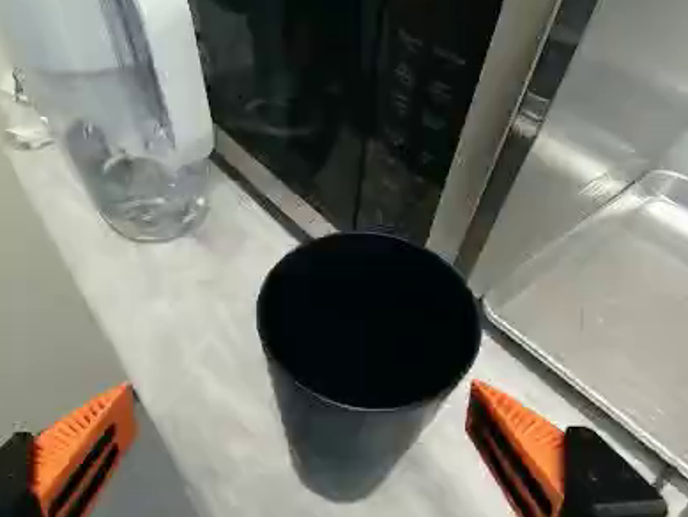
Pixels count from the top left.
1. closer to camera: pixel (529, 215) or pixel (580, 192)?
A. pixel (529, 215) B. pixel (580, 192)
A
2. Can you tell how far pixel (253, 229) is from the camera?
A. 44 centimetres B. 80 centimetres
A
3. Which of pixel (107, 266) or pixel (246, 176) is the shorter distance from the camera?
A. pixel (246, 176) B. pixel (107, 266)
B
